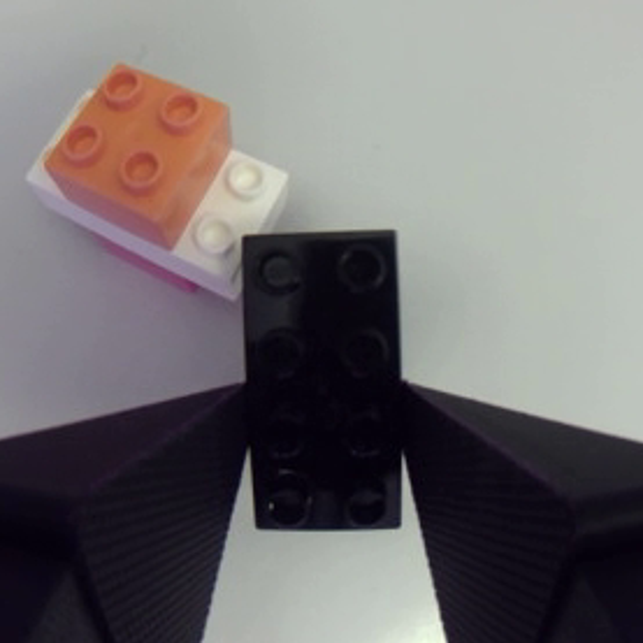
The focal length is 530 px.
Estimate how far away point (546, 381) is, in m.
0.158
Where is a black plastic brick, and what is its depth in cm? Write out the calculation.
Position in the image: (326, 381)
Endpoints: (246, 384), (399, 379)
Size in pixels = √((399 − 246)² + (384 − 379)²) = 153 px
Physical size ≈ 2.9 cm
Distance from the camera = focal length × physical size ÷ size in pixels = 530 × 2.9 ÷ 153 = 10.0 cm
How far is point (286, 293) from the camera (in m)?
0.100
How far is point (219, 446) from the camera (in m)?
0.083
